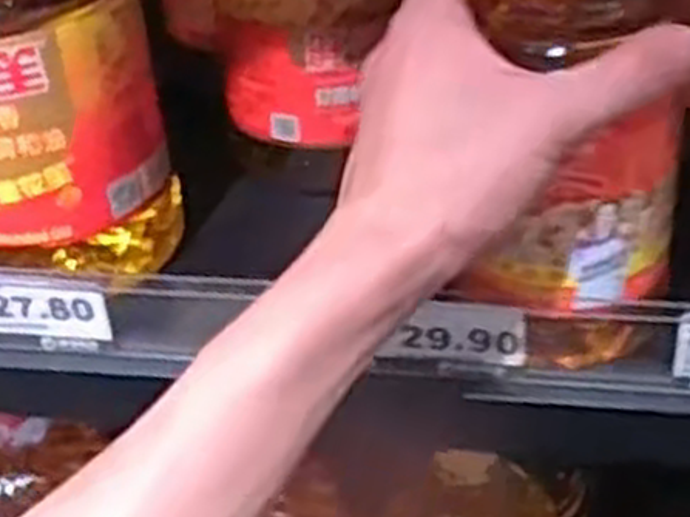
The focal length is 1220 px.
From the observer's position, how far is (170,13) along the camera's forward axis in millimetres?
667

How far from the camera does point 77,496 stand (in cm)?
36.4

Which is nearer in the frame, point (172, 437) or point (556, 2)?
point (172, 437)

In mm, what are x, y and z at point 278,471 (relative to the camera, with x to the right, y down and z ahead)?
(-21, 67, 380)

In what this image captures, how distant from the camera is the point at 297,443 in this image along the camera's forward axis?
1.262 feet

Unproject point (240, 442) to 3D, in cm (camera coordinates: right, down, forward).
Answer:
(-3.3, 5.7, 37.2)

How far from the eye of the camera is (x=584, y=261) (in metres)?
0.45

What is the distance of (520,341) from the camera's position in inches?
18.32

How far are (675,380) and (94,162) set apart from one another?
0.803 ft

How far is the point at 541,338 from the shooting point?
1.524 ft

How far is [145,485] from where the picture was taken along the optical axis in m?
0.36

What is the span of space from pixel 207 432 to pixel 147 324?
0.16m

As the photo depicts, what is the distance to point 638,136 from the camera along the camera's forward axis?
1.421ft

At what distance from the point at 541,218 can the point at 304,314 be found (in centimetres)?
10.6

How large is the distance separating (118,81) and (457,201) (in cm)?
17.0

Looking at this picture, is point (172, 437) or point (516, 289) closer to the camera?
point (172, 437)

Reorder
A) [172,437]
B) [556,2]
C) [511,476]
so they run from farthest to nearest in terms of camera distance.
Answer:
1. [511,476]
2. [556,2]
3. [172,437]

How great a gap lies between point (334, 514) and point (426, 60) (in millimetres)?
313

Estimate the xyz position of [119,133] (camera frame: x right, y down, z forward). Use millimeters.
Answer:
(-93, -51, 506)

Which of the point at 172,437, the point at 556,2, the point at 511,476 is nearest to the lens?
the point at 172,437

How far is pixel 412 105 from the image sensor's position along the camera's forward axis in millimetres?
411

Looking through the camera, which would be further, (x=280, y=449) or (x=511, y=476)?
(x=511, y=476)
